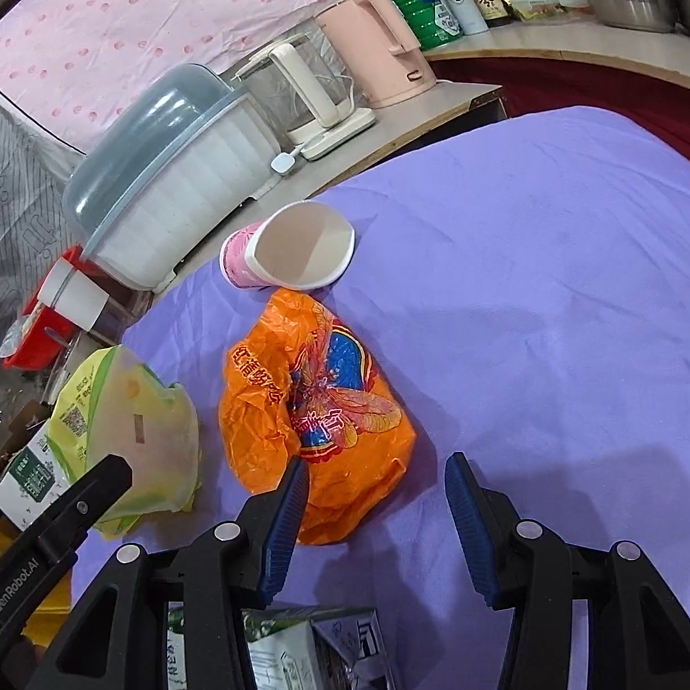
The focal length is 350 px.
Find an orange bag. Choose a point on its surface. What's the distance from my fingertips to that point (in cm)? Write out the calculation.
Where the fingertips would meet: pixel (379, 475), depth ~ 12.9 cm
Orange bag: pixel (304, 389), depth ~ 17.3 cm
Forward = object depth - fingertip depth = 17.3 - 12.9 = 4.4 cm
Right of the fingertips ~ -3.8 cm
Down from the fingertips ~ -3.1 cm
Total distance = sqrt(forward**2 + right**2 + down**2) = sqrt(4.4**2 + (-3.8)**2 + (-3.1)**2) = 6.6 cm
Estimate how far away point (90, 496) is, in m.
0.101
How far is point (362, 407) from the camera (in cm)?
15.1
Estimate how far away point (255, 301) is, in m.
0.258
